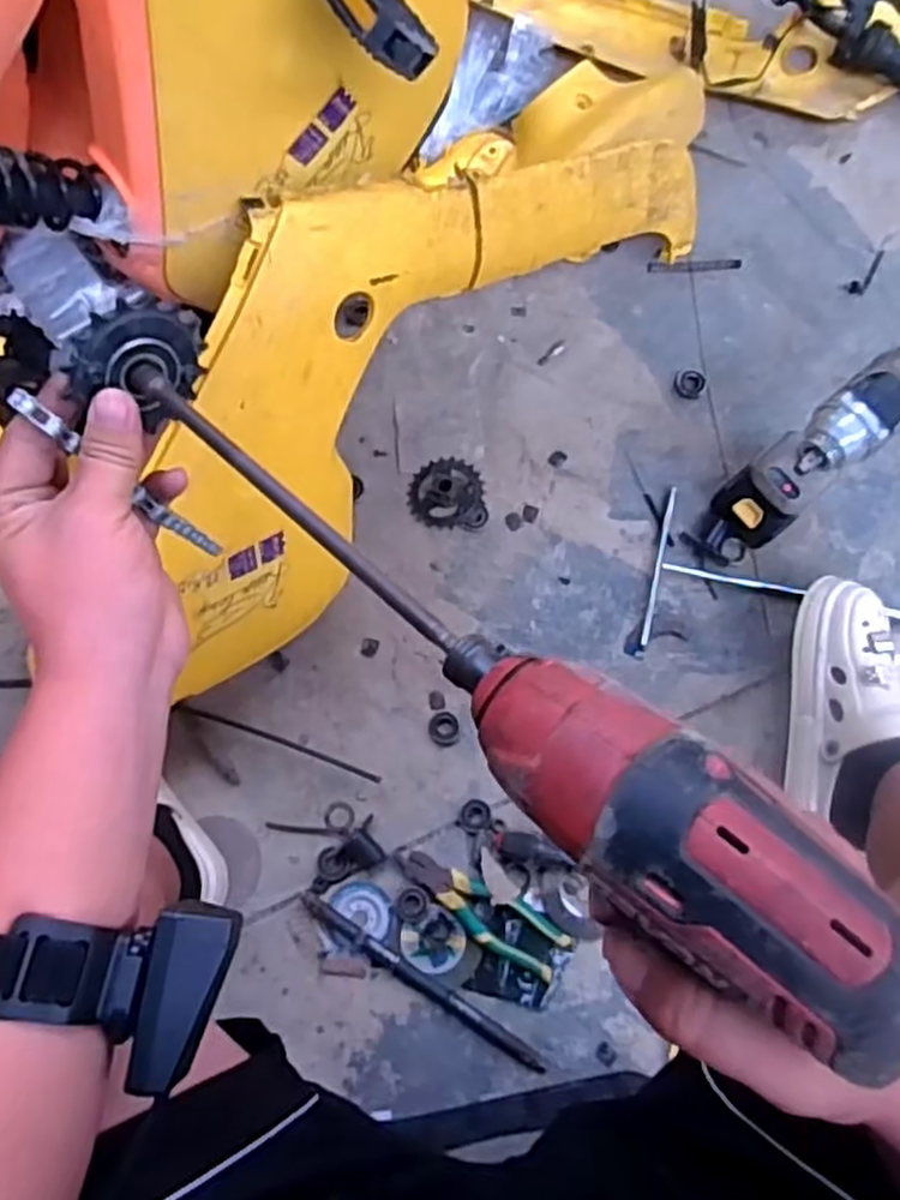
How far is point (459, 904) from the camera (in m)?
0.866
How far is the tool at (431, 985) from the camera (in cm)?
87.3
